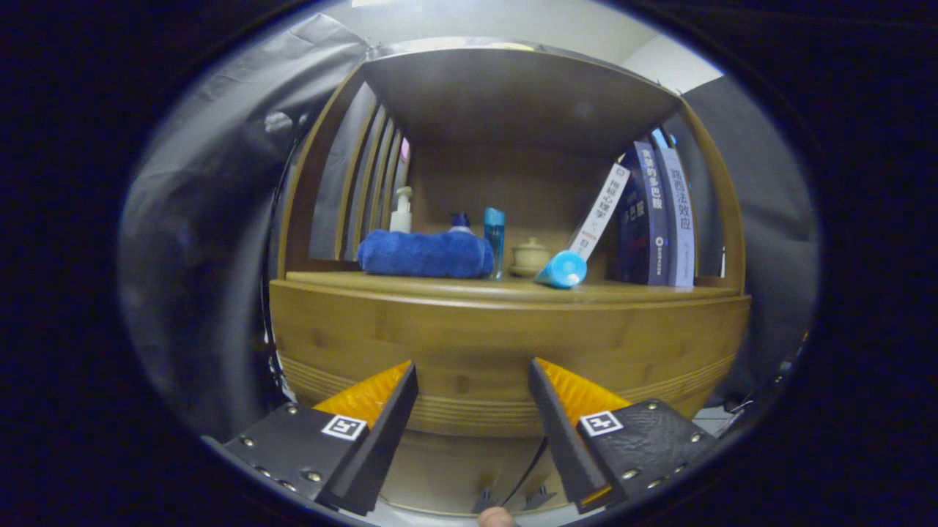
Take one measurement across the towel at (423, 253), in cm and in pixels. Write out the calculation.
Physical size ≈ 17.0 cm
Edge pixels: (357, 252), (492, 255)
Apparent size = √((492 - 357)² + (255 - 252)²) = 135 px
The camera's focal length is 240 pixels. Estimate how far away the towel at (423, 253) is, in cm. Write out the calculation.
Depth = focal length × physical size / apparent size = 240 × 17.0 / 135 = 30.2 cm
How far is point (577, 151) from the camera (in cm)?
50.2
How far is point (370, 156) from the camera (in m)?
0.328
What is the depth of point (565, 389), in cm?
10.5
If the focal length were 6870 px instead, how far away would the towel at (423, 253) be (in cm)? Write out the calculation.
Depth = focal length × physical size / apparent size = 6870 × 17.0 / 135 = 865.1 cm
